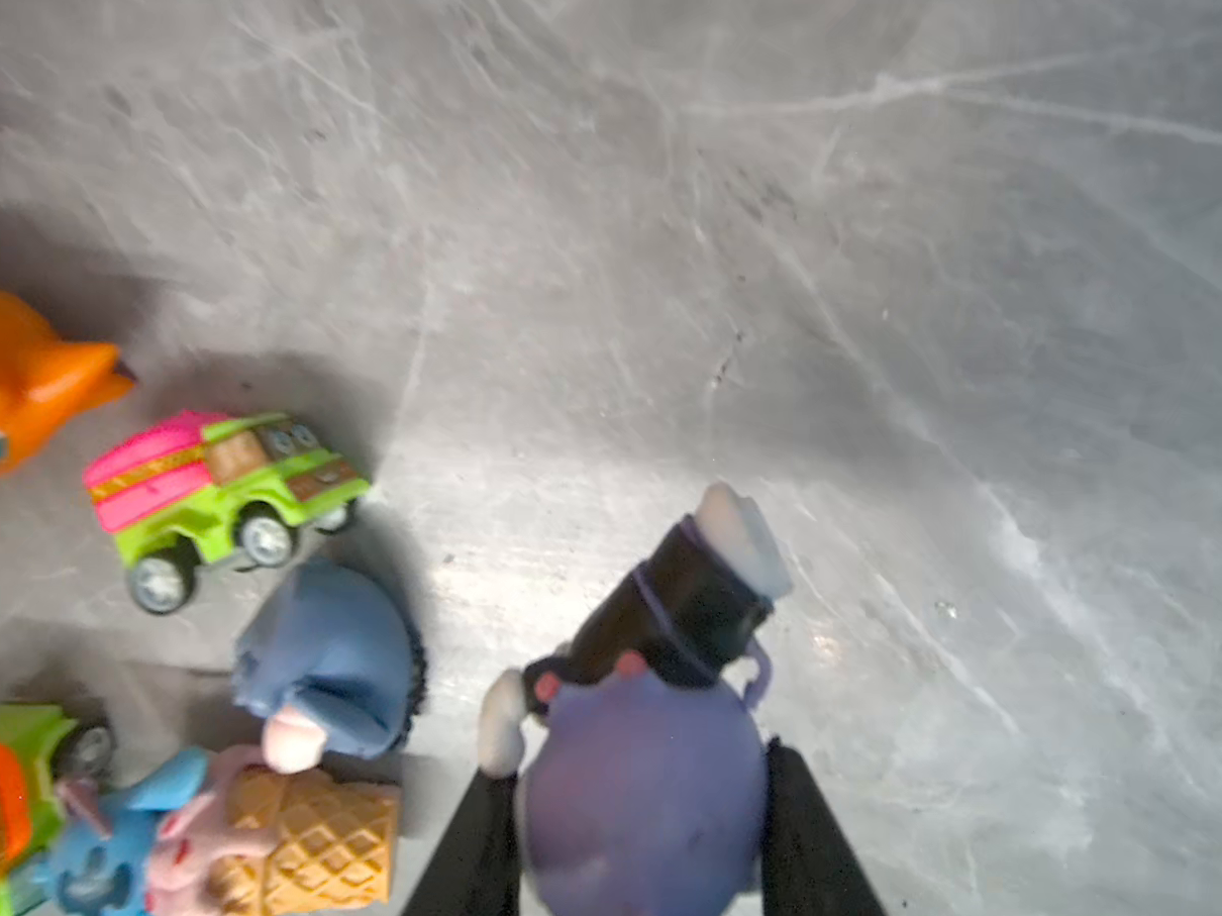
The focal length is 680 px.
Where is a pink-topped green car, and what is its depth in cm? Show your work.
Pixel: (215, 485)
Endpoints: (195, 412), (261, 566)
Span in the image = sqrt((261 - 195)^2 + (566 - 412)^2) = 168 px
Real span ≈ 3.6 cm
Depth = focal length * real span / span in the image = 680 * 3.6 / 168 = 14.6 cm
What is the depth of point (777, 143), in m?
0.15
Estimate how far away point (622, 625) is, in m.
0.09
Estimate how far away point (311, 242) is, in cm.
15.9
